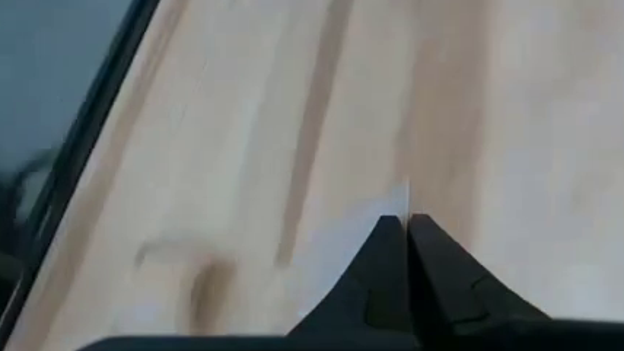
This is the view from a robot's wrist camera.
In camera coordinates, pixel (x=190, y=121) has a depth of 30.3cm.
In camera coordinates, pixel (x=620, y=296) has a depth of 20.9cm.
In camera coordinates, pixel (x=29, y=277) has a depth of 27.3cm.
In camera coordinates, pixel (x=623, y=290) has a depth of 20.9cm.
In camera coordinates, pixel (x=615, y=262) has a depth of 21.5cm.
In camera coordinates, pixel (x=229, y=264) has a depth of 25.7cm.
